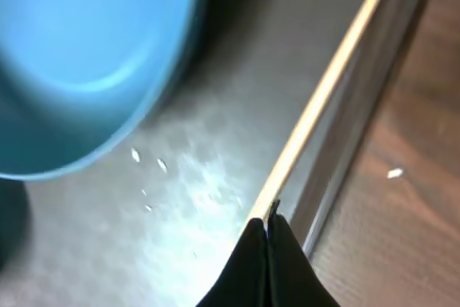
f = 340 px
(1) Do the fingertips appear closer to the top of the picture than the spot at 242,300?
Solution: yes
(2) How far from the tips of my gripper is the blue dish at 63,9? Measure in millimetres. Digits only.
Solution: 186
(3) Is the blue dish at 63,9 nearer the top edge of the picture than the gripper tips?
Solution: yes
